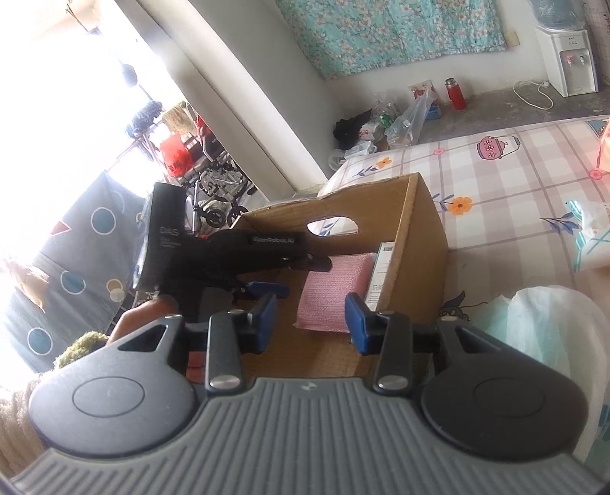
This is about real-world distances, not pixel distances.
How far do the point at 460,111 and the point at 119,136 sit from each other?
261.6 cm

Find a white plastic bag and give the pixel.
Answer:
(553, 324)

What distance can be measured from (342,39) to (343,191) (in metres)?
1.605

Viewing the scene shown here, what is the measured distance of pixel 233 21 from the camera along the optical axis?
1.230 metres

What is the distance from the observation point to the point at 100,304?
1.733 meters

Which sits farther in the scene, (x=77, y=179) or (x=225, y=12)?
(x=77, y=179)

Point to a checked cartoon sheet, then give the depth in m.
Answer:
[515, 183], 0.332 m

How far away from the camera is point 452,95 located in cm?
139.2

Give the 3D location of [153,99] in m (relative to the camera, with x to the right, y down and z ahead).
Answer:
(-1.490, -1.277, 2.215)

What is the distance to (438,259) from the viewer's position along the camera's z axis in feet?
0.952

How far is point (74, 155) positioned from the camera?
67.89 inches

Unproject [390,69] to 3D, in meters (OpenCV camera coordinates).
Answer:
(0.497, -1.014, 1.513)

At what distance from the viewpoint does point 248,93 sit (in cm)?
140.6

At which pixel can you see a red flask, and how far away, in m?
(456,93), 1.369 m

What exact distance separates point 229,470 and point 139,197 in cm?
251.1

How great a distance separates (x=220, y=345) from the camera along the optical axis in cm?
7.1

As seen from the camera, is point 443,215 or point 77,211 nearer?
point 443,215

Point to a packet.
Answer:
[591, 236]

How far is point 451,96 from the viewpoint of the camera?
1.402m

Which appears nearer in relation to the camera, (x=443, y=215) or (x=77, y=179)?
(x=443, y=215)

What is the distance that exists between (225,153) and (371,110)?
38.87 inches
